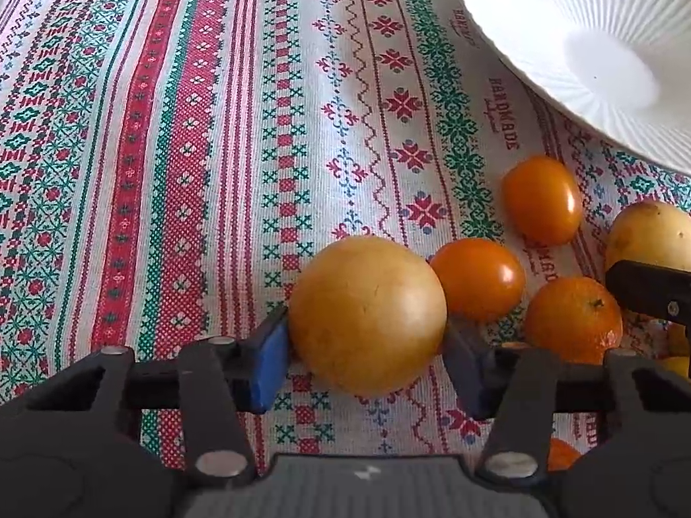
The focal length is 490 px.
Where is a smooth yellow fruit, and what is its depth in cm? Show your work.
Location: (366, 308)
Edges: (301, 274), (433, 357)
Apparent size = √((433 − 301)² + (357 − 274)²) = 156 px
Real size ≈ 4.4 cm
Depth = focal length × real size / apparent size = 490 × 4.4 / 156 = 13.8 cm
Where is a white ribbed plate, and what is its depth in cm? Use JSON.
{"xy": [593, 25], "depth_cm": 27.9}
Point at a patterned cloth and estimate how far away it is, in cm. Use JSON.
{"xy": [119, 141], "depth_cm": 19.9}
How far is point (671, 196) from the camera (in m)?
0.22
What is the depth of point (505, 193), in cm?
19.6
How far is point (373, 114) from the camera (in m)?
0.23
